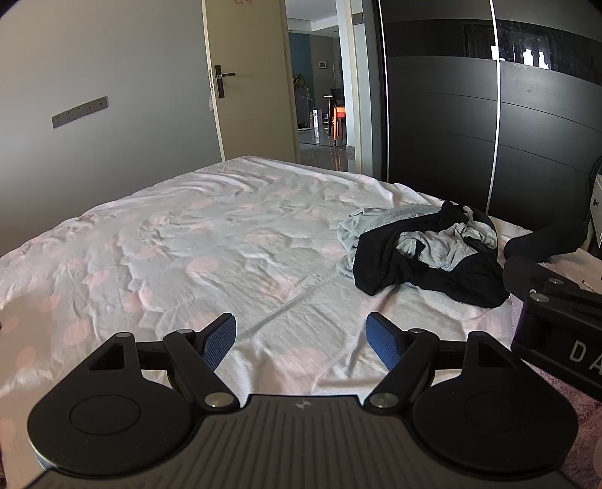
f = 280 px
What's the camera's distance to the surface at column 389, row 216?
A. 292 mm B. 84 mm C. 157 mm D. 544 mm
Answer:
D. 544 mm
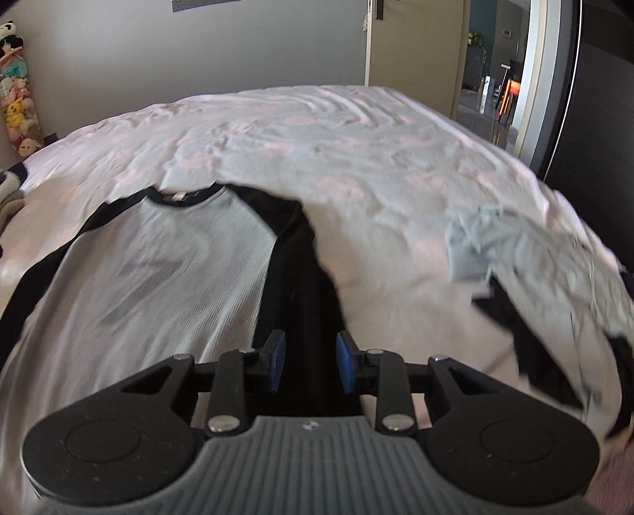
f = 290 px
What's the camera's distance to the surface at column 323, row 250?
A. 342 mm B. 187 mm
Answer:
A. 342 mm
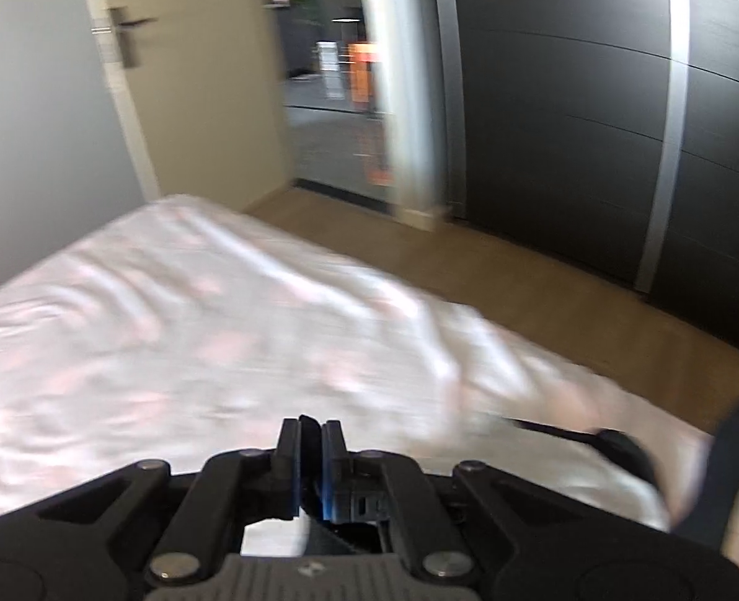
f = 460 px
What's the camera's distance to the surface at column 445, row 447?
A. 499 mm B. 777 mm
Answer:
A. 499 mm
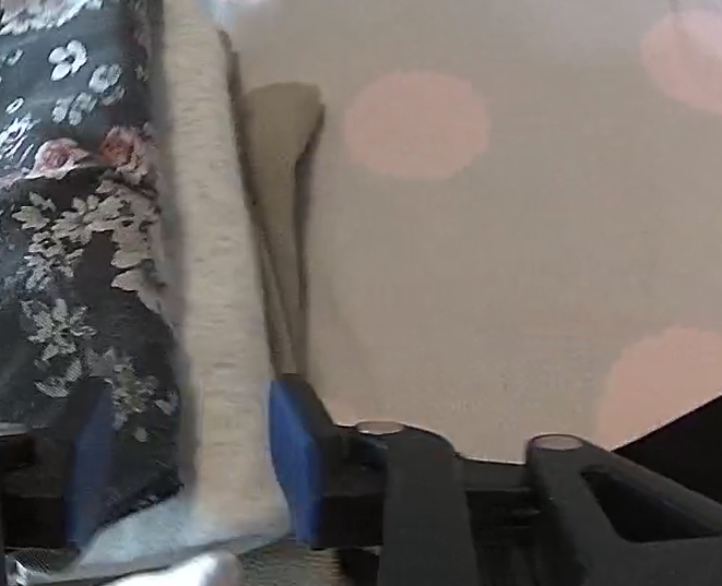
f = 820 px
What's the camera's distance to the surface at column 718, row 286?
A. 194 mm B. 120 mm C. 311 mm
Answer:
C. 311 mm
